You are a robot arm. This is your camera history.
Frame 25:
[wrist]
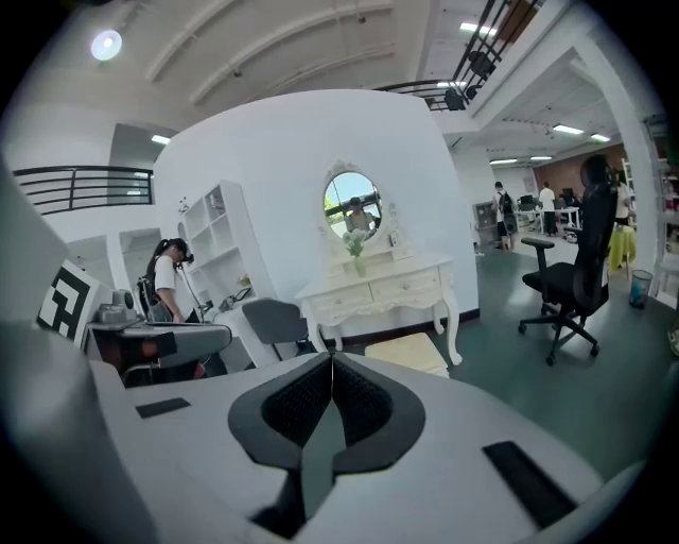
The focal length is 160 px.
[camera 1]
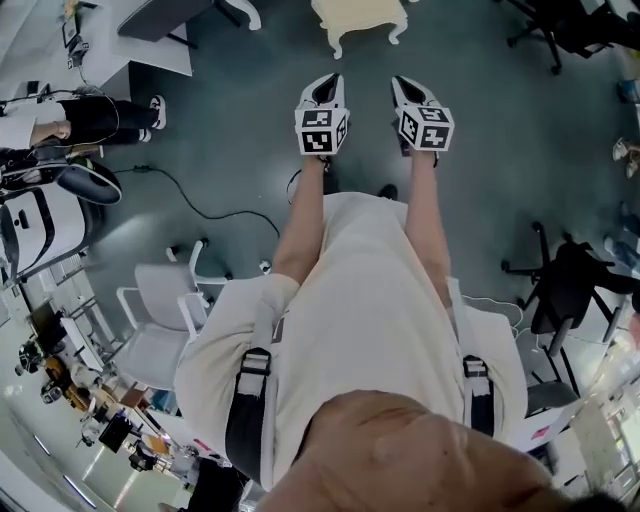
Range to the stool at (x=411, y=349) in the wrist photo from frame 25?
0.74 m.

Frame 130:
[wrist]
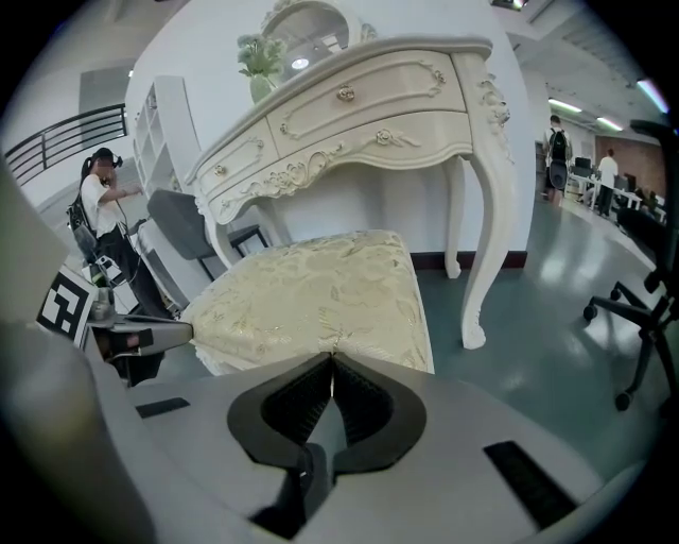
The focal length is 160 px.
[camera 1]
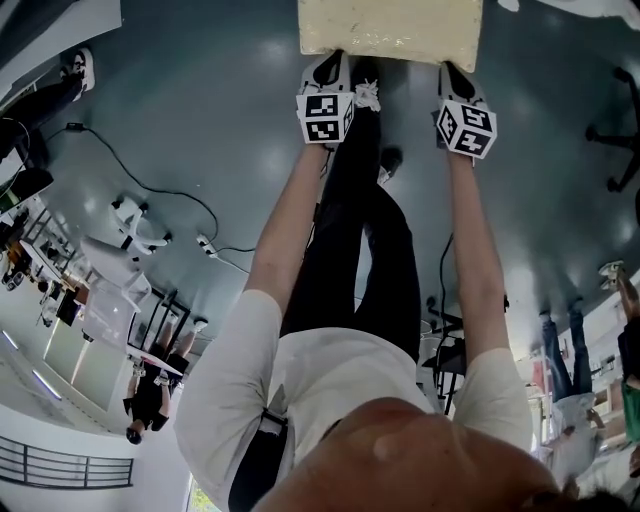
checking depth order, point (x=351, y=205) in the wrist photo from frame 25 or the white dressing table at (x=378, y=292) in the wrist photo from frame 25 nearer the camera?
The white dressing table at (x=378, y=292) in the wrist photo from frame 25.

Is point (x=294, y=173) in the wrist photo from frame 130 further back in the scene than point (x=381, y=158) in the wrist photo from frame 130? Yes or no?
Yes.

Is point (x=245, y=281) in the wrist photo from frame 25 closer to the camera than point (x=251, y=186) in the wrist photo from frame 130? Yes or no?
No.

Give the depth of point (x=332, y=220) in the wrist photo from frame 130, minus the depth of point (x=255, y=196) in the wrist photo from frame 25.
-0.51 m.

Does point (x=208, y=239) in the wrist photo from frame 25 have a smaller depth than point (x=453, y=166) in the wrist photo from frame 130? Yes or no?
No.

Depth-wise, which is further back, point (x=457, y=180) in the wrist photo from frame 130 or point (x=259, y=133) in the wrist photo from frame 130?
Point (x=457, y=180) in the wrist photo from frame 130.

